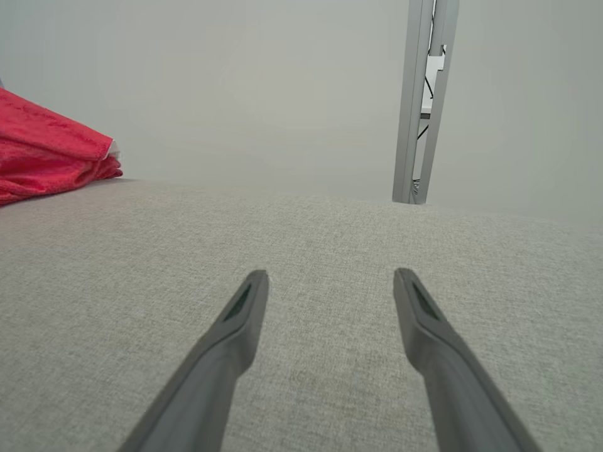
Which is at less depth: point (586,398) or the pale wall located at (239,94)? The closer one is point (586,398).
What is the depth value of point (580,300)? 166 mm, roughly.
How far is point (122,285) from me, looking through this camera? I'd say 200 mm.
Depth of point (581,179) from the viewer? Point (581,179) sits about 485 mm away.
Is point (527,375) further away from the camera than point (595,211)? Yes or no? no
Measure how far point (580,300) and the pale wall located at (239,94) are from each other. I'd say 624 mm.
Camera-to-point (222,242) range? Roughly 243 mm from the viewpoint.
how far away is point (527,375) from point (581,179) Looks like 539 mm.
